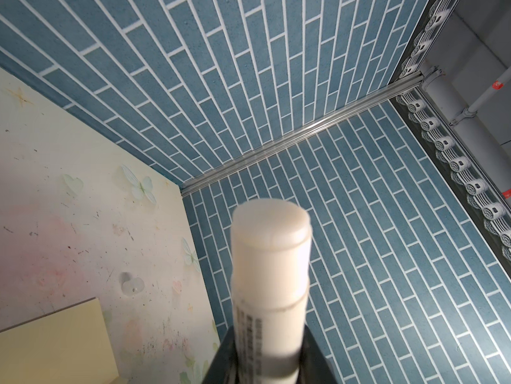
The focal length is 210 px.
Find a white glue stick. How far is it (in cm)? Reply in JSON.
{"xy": [275, 364], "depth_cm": 6.6}
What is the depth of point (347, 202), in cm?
72.6
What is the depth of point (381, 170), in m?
0.733
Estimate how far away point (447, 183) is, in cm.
68.9
